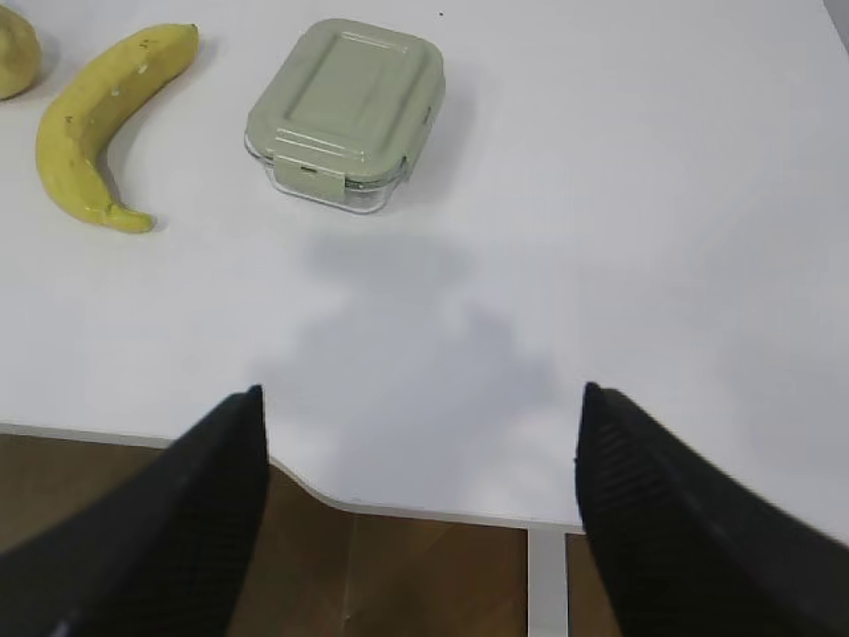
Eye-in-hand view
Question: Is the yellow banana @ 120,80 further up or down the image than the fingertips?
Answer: The yellow banana @ 120,80 is further up in the image.

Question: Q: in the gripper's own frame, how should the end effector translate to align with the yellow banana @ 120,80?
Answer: Jog 19.7 cm to the left and 2.1 cm up.

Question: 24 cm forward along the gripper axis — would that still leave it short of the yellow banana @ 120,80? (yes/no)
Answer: yes

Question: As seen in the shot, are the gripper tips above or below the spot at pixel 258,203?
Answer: In the shot, the gripper tips are below the spot at pixel 258,203.

